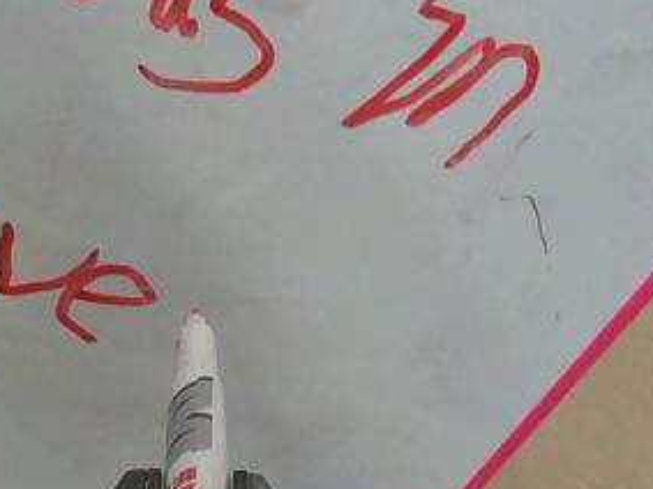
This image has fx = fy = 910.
1. depth from camera for the point at (518, 271)
I need it in mm.
257
2. Any marker in view?
yes
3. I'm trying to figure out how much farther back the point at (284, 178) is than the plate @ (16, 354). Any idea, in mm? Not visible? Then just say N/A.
N/A
